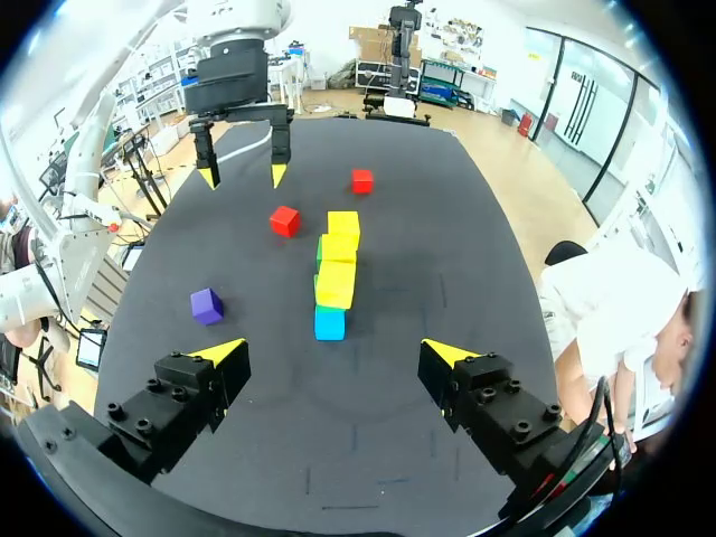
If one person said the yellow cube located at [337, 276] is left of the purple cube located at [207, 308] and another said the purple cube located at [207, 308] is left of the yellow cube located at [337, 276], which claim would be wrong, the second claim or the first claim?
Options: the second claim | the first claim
the first claim
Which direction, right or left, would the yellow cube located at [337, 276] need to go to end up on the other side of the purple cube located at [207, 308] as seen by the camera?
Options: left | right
left
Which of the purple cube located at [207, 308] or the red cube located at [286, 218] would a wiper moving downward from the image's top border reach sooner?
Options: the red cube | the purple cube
the red cube
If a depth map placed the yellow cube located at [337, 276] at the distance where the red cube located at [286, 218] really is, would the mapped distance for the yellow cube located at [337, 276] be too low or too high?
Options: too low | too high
too high
